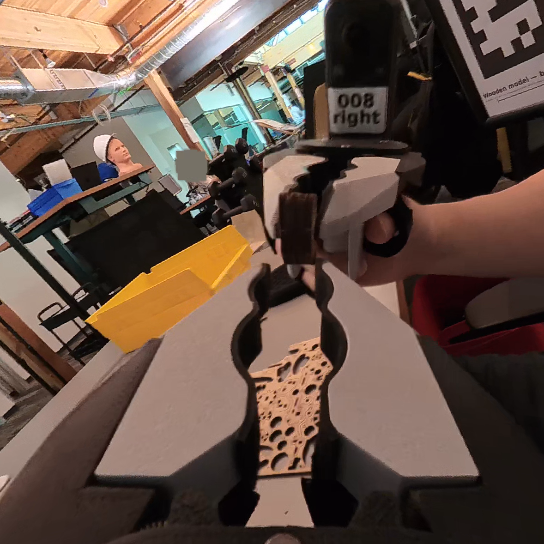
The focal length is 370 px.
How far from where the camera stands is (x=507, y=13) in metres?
0.58

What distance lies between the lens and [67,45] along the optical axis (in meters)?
5.16

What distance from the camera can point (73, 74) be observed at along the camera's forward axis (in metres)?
5.39

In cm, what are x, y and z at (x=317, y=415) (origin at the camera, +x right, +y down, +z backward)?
(4.0, 12.3, -30.1)

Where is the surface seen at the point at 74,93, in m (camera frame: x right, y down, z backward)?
(-2.575, -2.313, -5.322)

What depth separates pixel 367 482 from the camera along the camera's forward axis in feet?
0.21

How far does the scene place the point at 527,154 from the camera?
3.860 feet

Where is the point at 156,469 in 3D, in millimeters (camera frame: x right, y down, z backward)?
(-20, 35, -64)

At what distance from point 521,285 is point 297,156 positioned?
39.4 centimetres

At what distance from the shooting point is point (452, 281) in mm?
1146

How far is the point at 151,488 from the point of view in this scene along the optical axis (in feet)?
0.20

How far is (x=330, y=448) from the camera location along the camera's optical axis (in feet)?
0.22

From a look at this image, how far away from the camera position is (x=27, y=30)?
15.297 feet
